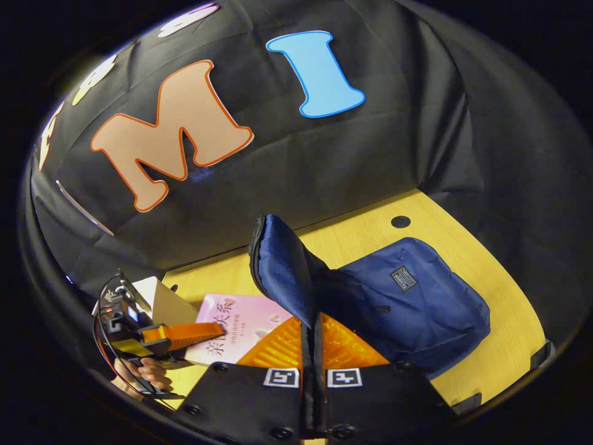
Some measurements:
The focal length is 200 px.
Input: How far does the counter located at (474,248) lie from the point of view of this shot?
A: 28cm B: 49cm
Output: A
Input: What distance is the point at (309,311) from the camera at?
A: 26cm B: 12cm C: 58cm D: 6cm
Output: B
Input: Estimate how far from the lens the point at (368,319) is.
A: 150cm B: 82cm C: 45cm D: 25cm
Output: D
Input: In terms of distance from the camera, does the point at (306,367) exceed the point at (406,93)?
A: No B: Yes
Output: A
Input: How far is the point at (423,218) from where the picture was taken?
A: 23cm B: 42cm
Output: B
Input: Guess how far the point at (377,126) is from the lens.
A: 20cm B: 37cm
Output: B
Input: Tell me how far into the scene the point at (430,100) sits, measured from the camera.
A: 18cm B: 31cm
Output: B
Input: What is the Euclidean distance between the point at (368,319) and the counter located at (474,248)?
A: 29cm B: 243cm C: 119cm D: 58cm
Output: A
